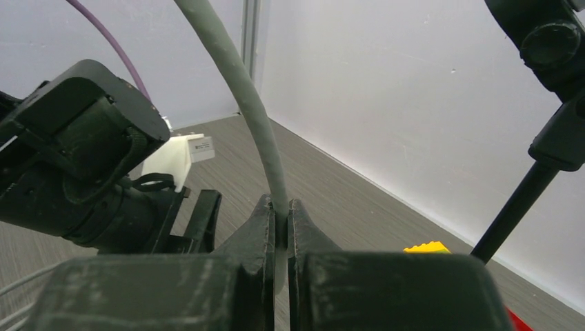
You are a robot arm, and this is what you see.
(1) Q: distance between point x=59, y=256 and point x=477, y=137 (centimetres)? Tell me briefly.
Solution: roughly 60.3 centimetres
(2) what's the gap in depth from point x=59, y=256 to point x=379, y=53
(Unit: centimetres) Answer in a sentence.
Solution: I'd say 17.2 centimetres.
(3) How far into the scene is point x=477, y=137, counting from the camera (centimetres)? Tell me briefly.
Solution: 46.0 centimetres from the camera.
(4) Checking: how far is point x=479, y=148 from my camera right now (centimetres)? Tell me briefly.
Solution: Around 46.2 centimetres.
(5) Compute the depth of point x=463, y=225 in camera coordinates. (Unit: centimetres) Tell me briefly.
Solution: Roughly 51.2 centimetres from the viewpoint.
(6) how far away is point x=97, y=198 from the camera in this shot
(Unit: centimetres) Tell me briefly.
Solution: Roughly 19.7 centimetres.
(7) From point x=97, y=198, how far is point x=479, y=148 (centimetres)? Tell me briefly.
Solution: Roughly 50.4 centimetres.
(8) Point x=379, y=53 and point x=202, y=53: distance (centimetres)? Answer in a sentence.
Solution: I'd say 40.1 centimetres.
